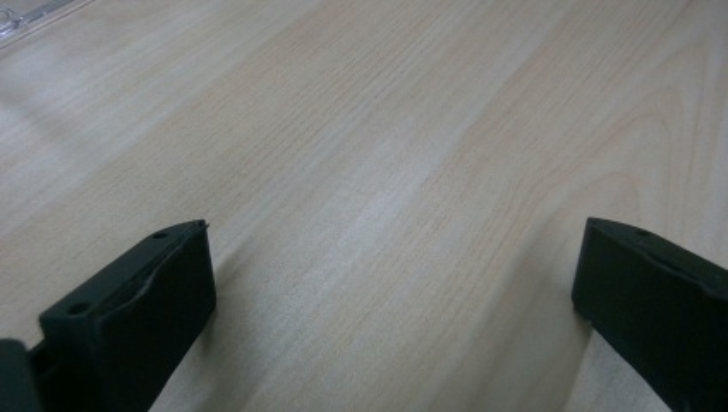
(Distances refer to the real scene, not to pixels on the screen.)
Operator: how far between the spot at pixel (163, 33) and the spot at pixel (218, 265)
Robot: 4.1 inches
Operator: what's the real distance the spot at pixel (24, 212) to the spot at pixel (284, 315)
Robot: 3.4 inches
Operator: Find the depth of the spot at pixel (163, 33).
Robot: 5.9 inches
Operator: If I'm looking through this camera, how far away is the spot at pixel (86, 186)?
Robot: 4.6 inches
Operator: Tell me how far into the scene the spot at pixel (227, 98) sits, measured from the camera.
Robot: 5.3 inches
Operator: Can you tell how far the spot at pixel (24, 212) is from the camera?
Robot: 4.4 inches
